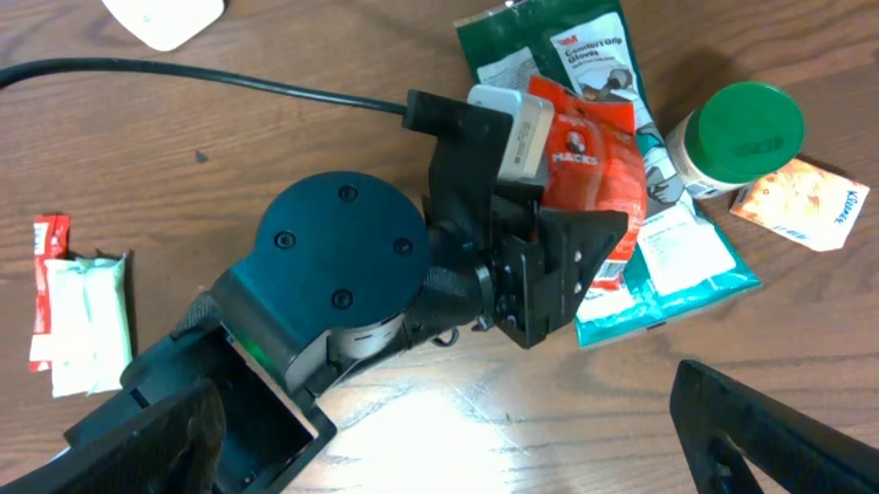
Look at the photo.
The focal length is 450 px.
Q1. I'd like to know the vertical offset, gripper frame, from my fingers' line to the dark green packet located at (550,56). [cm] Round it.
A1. up: 6

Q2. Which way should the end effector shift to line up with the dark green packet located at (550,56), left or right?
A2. right

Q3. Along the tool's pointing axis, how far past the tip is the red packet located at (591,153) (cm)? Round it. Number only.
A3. 23

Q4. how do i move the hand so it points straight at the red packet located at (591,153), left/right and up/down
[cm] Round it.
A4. right: 10, up: 0

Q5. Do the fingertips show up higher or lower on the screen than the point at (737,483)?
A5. higher

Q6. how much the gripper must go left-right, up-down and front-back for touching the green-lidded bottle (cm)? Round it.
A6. right: 20, up: 1, forward: 23

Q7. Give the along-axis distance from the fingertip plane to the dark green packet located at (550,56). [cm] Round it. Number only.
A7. 34

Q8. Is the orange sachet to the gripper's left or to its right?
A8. right

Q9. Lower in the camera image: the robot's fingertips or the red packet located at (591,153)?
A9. the robot's fingertips

